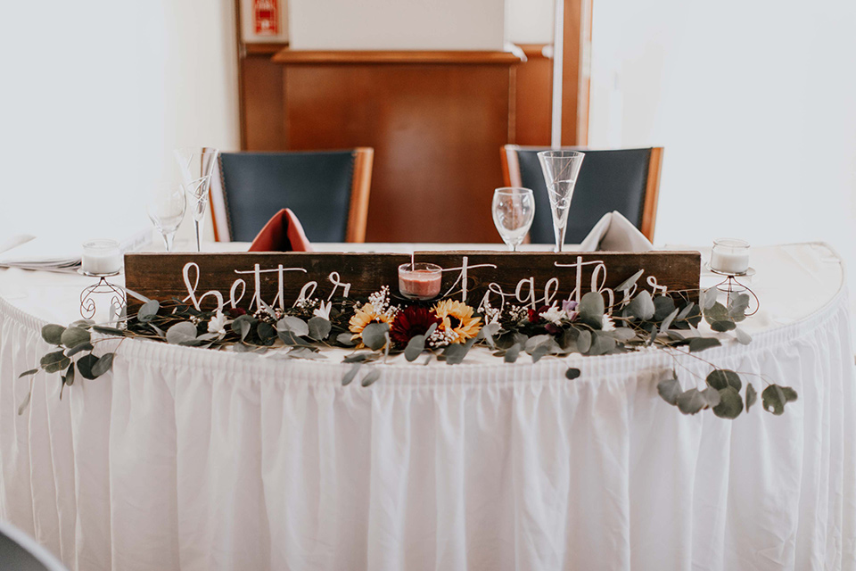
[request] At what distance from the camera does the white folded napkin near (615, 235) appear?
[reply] 234.9 cm
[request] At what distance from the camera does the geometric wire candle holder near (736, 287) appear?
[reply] 234.5 cm
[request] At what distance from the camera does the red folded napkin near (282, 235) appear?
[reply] 232.5 cm
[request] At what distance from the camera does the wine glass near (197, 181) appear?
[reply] 237.2 cm
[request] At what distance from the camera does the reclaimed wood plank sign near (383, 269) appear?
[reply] 208.4 cm
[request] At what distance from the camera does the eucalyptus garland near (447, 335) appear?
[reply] 195.4 cm
